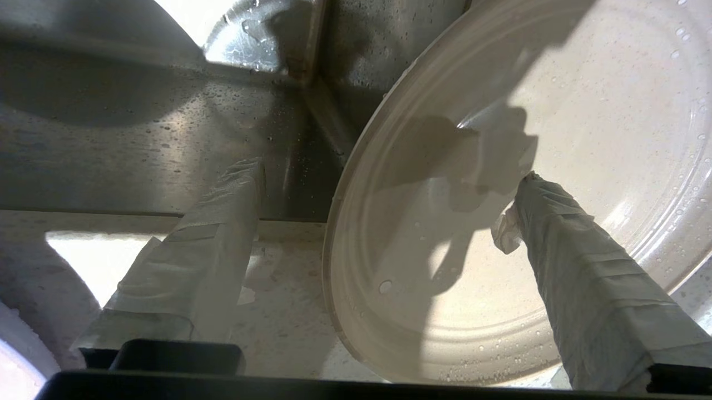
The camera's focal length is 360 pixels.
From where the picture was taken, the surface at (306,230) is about 6.2 inches away.
